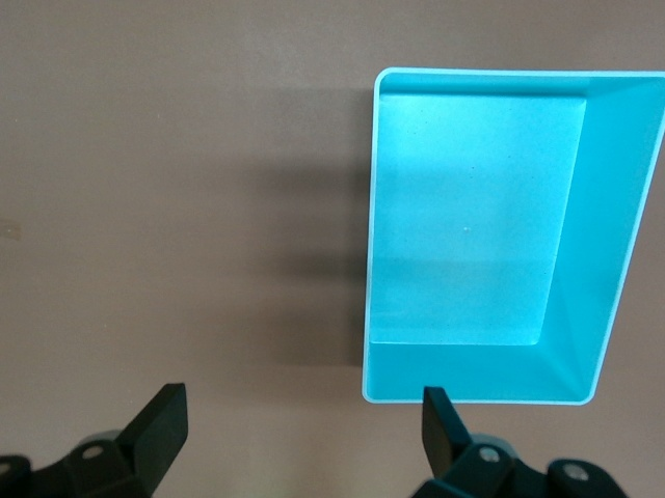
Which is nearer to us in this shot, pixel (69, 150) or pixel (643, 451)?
pixel (69, 150)
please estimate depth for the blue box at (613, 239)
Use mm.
381
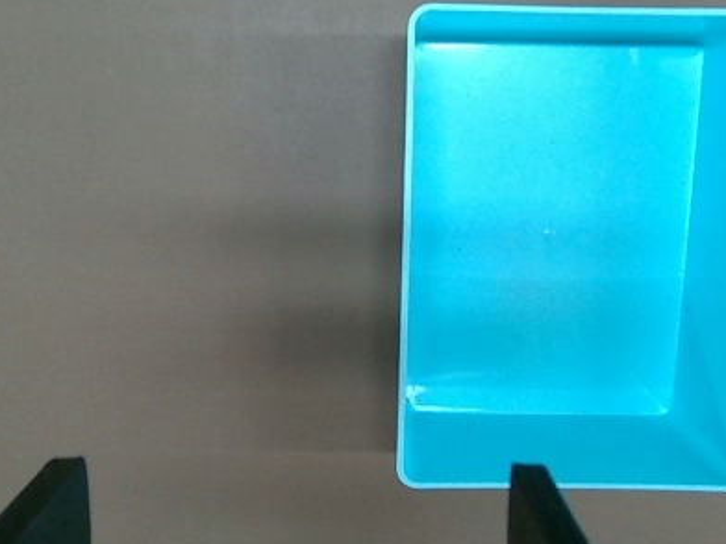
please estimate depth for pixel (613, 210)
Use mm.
557
